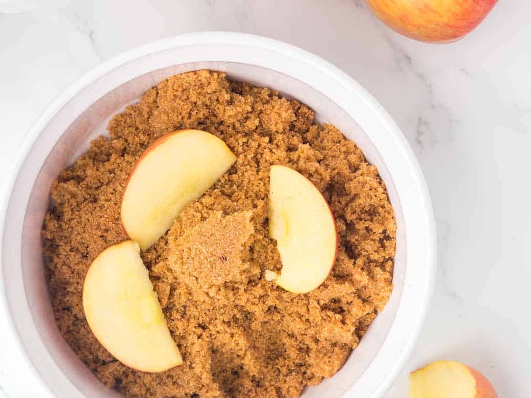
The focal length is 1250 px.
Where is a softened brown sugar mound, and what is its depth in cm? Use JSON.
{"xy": [225, 250], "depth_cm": 57.1}
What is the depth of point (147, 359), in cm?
58.8
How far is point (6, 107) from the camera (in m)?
0.665
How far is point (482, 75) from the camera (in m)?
0.657
